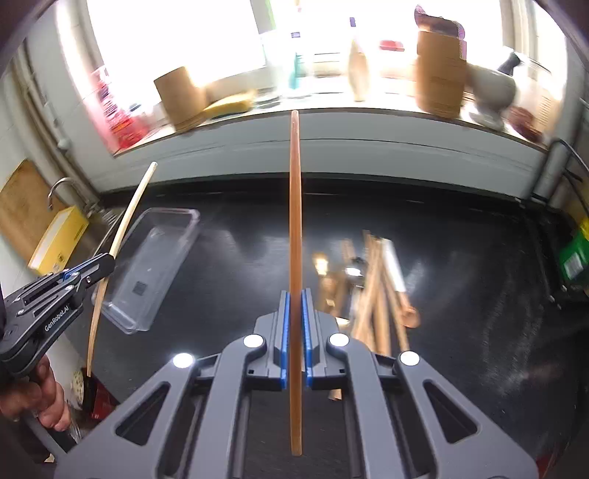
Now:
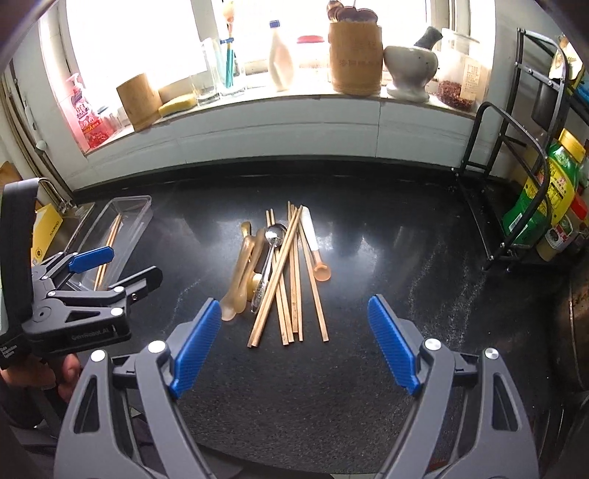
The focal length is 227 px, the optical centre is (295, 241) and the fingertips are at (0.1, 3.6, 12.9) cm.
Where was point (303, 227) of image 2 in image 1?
[385, 264]
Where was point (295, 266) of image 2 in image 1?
[379, 309]
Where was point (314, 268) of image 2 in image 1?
[400, 312]
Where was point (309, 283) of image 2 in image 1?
[393, 328]
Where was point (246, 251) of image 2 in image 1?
[325, 290]
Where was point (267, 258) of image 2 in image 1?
[349, 299]
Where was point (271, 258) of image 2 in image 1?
[355, 300]
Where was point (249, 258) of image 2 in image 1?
[331, 300]
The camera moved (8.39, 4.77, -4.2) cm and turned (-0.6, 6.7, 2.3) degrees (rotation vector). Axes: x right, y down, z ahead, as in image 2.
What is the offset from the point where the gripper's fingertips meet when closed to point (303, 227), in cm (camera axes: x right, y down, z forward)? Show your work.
Same point in image 1: (385, 264)
Lens distortion: too large to triangulate
Depth by eye ~ 37.5 cm
Right of the camera = (x - centre x) * depth / focal length = (303 - 295) * 37.5 / 227 = 1.3 cm
Down from the camera = (y - centre y) * depth / focal length = (227 - 241) * 37.5 / 227 = -2.3 cm
From the fingertips = (right, down, depth) - fingertips = (1.3, -2.3, 37.5) - (0.1, 3.6, 12.9) = (1.2, -5.9, 24.6) cm
Is that point where the fingertips would close? no
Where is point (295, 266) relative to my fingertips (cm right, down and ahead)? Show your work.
Same point in image 1: (379, 309)
Lens distortion: too large to triangulate
Depth by eye ~ 33.4 cm
Right of the camera ~ -0.1 cm
Down from the camera ~ 3.8 cm
From the fingertips = (right, down, depth) - fingertips = (-0.1, 3.8, 33.4) - (0.1, 3.6, 12.9) = (-0.2, 0.2, 20.5) cm
Is that point where the fingertips would close? no
